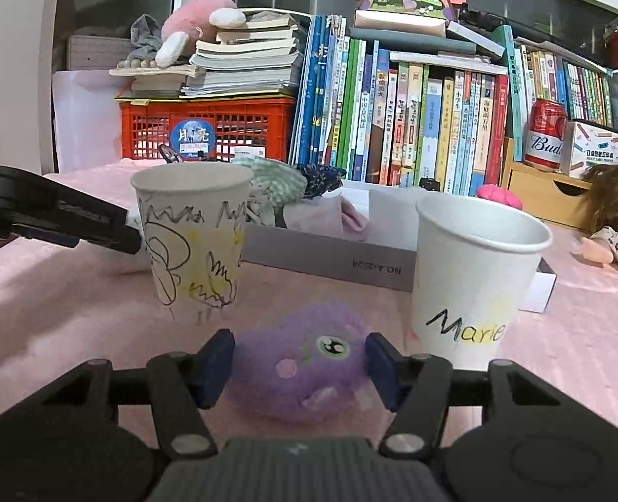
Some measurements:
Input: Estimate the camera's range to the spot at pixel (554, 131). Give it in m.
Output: Close to 0.469 meters.
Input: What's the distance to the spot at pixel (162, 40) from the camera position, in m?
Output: The spot at pixel (162, 40) sits about 0.609 meters away.
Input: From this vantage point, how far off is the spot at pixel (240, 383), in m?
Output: Depth: 0.118 meters.
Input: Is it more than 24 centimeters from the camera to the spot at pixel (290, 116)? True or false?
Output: true
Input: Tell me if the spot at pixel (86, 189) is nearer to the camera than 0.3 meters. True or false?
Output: false
